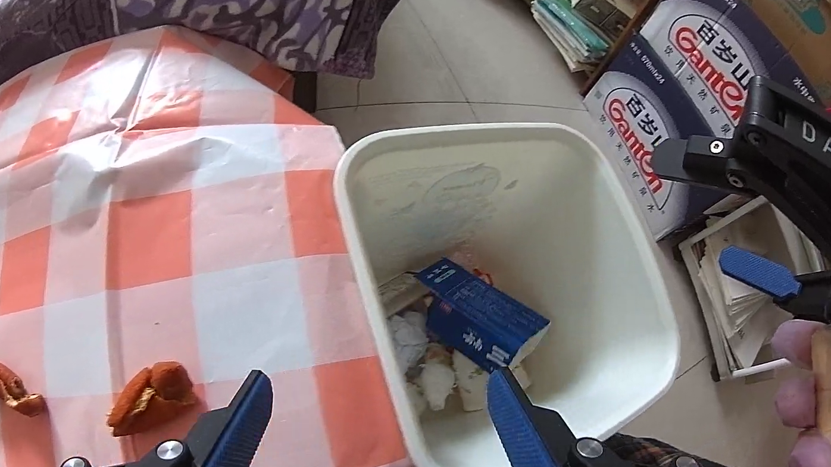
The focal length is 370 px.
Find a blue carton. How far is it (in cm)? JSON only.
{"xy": [491, 328], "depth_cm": 33.5}
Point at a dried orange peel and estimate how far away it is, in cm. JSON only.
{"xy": [157, 392], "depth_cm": 14.4}
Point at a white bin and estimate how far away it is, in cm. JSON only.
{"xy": [544, 212], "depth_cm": 33.2}
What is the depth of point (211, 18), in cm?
28.6
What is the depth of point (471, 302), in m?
0.357
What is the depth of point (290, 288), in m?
0.184
